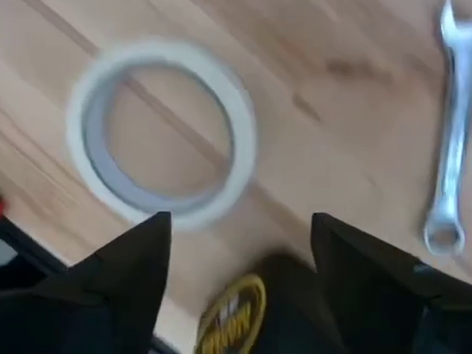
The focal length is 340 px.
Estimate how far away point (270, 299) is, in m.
0.160
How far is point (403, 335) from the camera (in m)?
0.063
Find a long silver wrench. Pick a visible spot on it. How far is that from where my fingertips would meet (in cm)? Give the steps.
Where the fingertips would meet: pixel (242, 222), depth ≈ 10.9 cm
Long silver wrench: pixel (460, 119), depth ≈ 15.4 cm
Ahead = object depth − fingertip depth = 15.4 − 10.9 = 4.5 cm
Right of the fingertips ≈ 10.3 cm
Down from the fingertips ≈ -3.9 cm
Total distance = √(ahead² + right² + down²) = √(4.5² + 10.3² + (-3.9)²) = 11.9 cm
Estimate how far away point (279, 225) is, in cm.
19.6
